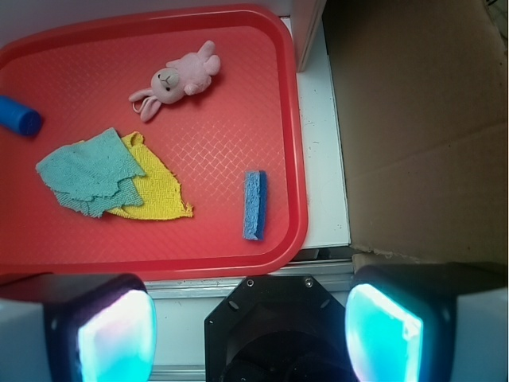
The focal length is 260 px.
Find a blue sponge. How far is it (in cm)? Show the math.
Position in the image: (254, 204)
Endpoints: (254, 240), (256, 170)
Size in the image = √((256 − 254)² + (240 − 170)²) = 70 px
Real size ≈ 7.4 cm
Depth = focal length × real size / size in the image = 260 × 7.4 / 70 = 27.5 cm
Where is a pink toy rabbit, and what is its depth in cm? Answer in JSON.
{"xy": [178, 78], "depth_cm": 27.8}
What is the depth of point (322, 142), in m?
0.30
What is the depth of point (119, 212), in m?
0.28
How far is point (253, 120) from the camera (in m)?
0.30
